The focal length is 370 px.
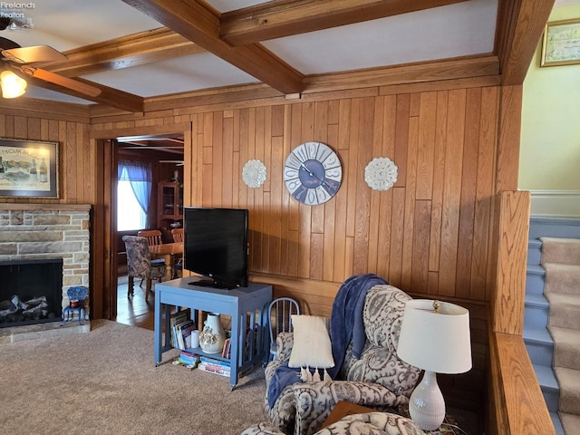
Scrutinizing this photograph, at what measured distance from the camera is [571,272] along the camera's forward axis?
8.73 ft

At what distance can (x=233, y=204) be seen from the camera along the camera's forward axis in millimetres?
3570

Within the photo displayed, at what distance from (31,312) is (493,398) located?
4.48 metres

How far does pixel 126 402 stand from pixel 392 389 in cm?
193

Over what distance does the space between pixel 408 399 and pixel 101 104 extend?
13.6 feet

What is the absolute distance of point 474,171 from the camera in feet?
8.57

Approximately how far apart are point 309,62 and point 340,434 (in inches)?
98.4

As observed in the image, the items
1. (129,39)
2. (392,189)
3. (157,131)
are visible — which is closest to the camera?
(129,39)

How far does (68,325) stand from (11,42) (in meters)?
3.00

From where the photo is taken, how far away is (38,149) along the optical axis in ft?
13.5

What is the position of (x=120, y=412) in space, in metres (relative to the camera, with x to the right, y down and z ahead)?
(-1.17, 1.34, 2.55)

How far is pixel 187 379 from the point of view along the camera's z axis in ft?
10.0

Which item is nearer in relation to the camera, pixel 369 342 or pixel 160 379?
pixel 369 342

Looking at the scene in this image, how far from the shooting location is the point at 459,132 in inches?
104

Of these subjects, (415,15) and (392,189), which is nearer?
(415,15)

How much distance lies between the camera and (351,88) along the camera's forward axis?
2.97m

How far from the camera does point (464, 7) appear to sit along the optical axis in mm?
1878

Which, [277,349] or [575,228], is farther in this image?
[575,228]

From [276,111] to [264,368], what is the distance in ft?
7.44

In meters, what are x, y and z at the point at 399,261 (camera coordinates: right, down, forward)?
(0.84, 0.34, 2.87)

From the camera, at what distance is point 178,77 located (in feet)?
10.3

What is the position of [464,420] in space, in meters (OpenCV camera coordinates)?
(1.19, 1.39, 2.54)

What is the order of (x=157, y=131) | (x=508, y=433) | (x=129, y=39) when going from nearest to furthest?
(x=508, y=433)
(x=129, y=39)
(x=157, y=131)
